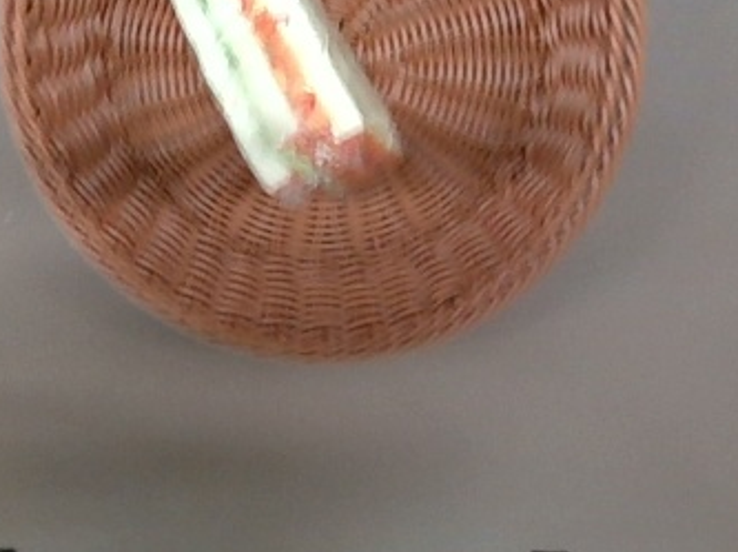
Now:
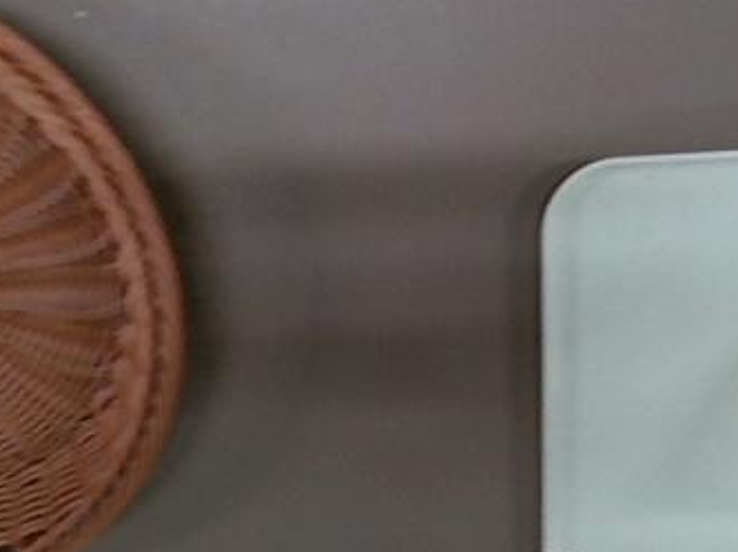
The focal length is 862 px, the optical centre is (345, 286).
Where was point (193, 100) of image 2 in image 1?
out of view
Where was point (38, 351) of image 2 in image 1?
[453, 118]
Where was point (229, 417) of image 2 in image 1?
[612, 191]
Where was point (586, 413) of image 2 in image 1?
out of view
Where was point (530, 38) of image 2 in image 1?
out of view
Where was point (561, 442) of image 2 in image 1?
out of view
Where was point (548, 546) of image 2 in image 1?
out of view
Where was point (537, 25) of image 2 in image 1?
out of view
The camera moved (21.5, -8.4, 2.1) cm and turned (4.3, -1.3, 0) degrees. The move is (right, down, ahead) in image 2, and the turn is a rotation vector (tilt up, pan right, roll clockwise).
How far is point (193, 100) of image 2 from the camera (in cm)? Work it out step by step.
In image 1: out of view, so can't triangulate
Depth ~ 39.8 cm
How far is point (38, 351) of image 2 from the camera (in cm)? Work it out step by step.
In image 1: (453, 118)
Lens distortion: small
With the camera's turn undone = (453, 118) rotated by (-4.3, 1.3, 0) degrees = (472, 184)
Disparity in x = 472 - 38 = 434 px
Pixels from centre = 472 - 345 = 127 px
Depth = (focal length * move right - pixels from centre * move ahead) / disparity = (862 * 21.5 - 127 * 2.1) / 434 = (18533 - 266.7) / 434 = 18266.3 / 434 = 42.1 cm
